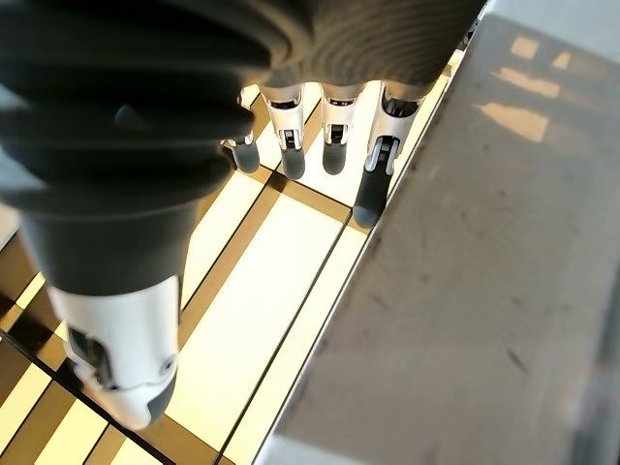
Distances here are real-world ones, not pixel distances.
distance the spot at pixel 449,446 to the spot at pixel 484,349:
23 mm
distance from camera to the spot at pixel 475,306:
75 mm
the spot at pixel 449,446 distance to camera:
67 mm
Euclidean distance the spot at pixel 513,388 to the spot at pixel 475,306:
19 mm
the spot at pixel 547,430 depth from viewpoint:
65 mm
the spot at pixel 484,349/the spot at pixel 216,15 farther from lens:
the spot at pixel 484,349
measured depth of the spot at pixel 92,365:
66 mm
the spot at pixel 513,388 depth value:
68 mm
